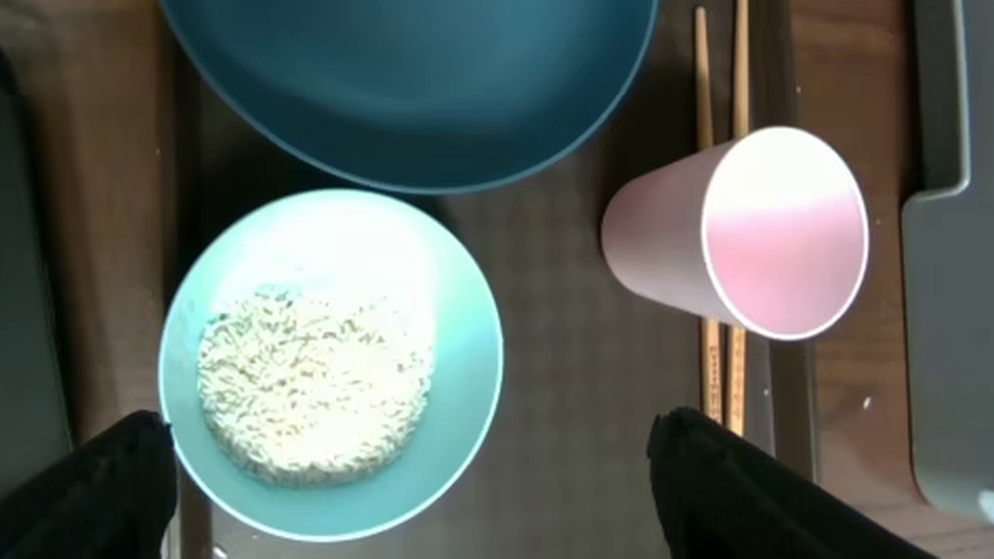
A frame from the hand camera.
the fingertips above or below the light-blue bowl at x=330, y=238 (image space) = below
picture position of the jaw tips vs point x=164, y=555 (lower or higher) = higher
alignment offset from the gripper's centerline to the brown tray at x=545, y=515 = 6.2 centimeters to the right, 18.5 centimeters down
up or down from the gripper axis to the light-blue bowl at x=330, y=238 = down
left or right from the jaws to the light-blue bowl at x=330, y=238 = left
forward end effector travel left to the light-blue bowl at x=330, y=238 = 16.6 centimeters
